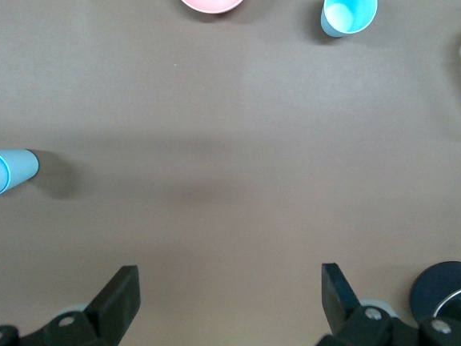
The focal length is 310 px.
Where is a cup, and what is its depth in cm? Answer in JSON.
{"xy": [349, 11], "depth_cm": 51.2}
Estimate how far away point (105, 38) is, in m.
0.54
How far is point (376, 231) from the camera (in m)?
0.58
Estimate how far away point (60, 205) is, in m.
0.59
